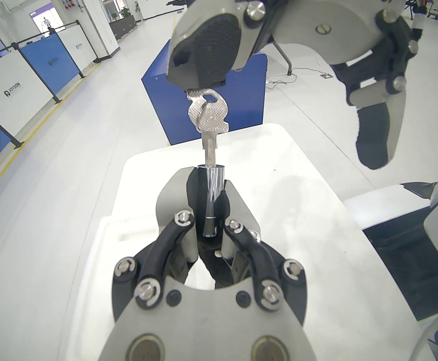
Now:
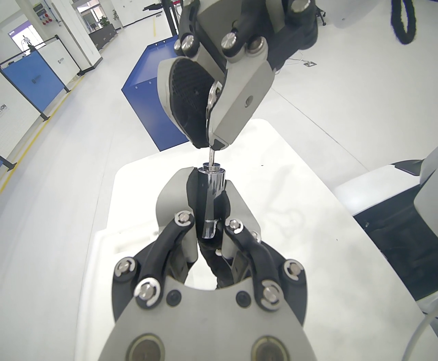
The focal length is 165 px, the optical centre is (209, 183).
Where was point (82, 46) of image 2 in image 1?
[102, 34]
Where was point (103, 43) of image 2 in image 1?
[122, 33]
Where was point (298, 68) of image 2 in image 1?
[315, 79]
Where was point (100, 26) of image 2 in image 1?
[121, 17]
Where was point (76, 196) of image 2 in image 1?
[81, 181]
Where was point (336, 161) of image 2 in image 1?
[344, 175]
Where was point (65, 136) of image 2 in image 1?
[75, 121]
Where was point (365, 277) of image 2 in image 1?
[369, 291]
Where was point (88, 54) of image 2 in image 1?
[107, 43]
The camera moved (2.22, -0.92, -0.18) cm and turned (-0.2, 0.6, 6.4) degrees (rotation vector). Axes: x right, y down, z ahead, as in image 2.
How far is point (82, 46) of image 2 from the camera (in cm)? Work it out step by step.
Match in image 1: (102, 34)
Lens distortion: too large to triangulate
Depth by eye: about 422.3 cm
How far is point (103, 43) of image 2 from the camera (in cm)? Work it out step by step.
Match in image 1: (122, 33)
Lens distortion: too large to triangulate
Depth by eye: about 532.1 cm
